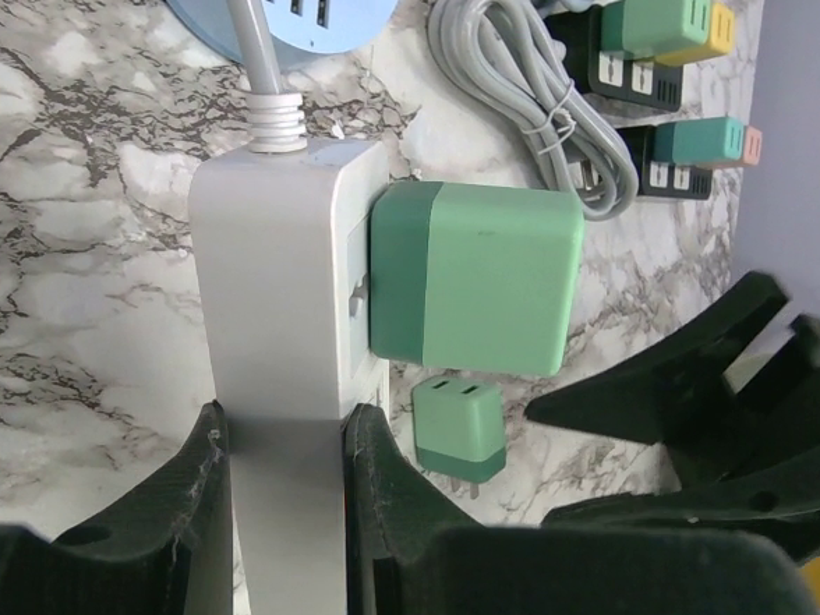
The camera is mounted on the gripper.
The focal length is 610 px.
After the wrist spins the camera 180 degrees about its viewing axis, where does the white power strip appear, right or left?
right
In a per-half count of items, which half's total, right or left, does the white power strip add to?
left
